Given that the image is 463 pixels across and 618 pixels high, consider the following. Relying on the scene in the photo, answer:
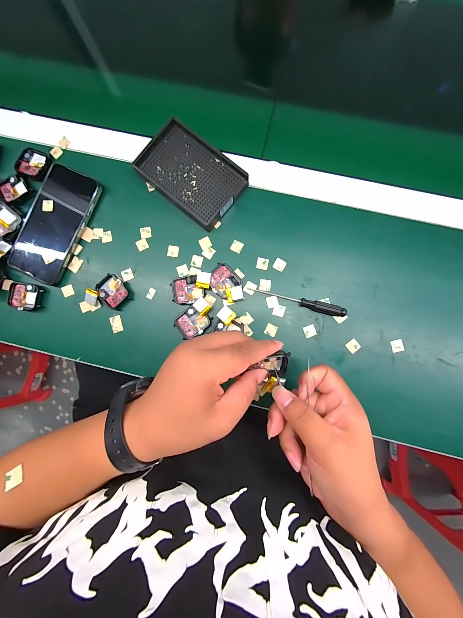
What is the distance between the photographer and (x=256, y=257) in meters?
0.325

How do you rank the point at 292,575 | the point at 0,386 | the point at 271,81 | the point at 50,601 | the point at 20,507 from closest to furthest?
the point at 50,601 → the point at 292,575 → the point at 20,507 → the point at 271,81 → the point at 0,386

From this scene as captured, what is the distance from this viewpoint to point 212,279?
31.7cm

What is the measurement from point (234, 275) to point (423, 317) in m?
0.264

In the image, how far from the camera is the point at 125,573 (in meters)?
0.149

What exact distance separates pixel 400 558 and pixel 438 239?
1.203 ft

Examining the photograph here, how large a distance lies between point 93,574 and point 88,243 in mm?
349

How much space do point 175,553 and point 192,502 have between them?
41 millimetres

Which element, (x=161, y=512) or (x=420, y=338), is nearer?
(x=161, y=512)

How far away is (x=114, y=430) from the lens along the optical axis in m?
0.198

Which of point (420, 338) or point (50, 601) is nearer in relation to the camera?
point (50, 601)

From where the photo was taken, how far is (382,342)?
12.38 inches

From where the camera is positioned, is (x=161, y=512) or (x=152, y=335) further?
(x=152, y=335)

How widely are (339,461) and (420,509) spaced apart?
993mm

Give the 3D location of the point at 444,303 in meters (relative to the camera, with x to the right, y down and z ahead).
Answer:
(0.295, -0.009, 0.321)

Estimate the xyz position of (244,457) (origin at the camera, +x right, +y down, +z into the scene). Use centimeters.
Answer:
(1.5, 17.1, 26.8)

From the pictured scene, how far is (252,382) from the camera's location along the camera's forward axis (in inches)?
8.47

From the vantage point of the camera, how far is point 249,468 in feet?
0.844

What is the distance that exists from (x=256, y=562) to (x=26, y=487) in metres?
0.206

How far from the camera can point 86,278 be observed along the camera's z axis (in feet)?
1.096

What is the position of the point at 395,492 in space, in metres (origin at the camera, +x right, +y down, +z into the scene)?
(0.660, 0.736, 0.937)

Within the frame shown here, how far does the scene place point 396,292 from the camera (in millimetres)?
318

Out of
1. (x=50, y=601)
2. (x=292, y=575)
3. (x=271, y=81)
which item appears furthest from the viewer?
(x=271, y=81)
